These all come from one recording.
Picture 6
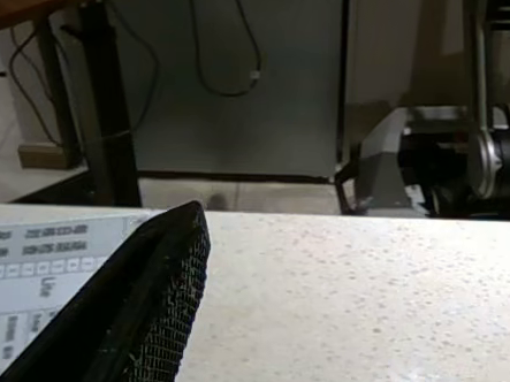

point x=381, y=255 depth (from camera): 0.5 metres
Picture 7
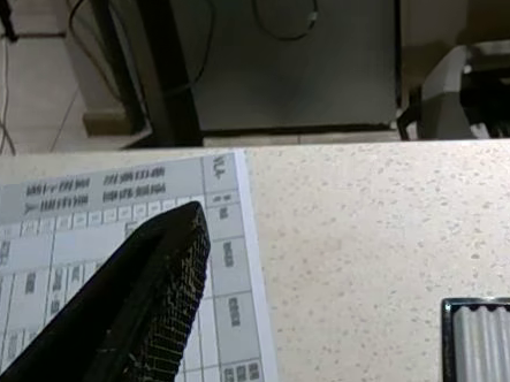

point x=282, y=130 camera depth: 2.0 metres
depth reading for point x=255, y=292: 0.4 metres
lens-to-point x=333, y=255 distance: 0.4 metres
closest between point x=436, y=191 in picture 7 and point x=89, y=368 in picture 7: point x=89, y=368 in picture 7
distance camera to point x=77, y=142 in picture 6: 2.0 metres
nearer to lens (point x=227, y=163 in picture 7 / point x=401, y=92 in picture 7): point x=227, y=163 in picture 7
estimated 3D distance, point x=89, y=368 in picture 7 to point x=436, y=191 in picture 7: 0.4 metres
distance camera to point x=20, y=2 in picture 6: 0.9 metres
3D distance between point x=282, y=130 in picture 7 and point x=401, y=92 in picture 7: 0.3 metres
